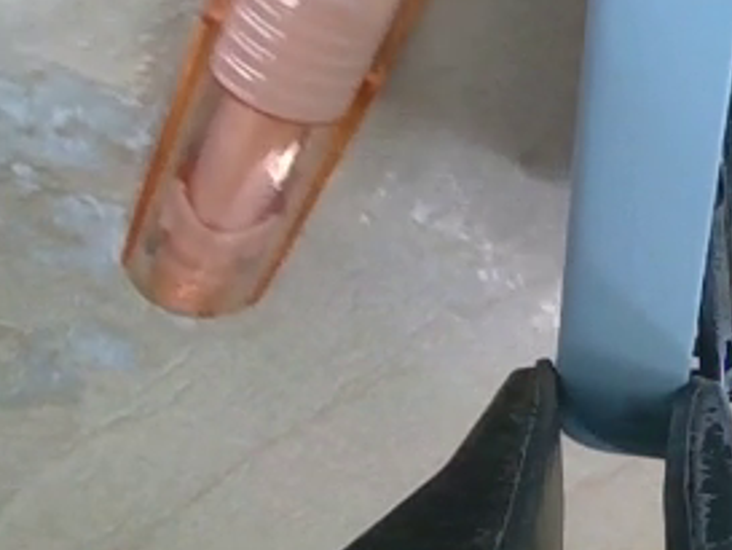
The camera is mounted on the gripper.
point (540,105) depth estimate: 18 cm.
farther from viewpoint point (559,513) vs point (282,438): Point (282,438).
camera depth of point (113,165): 18 cm.
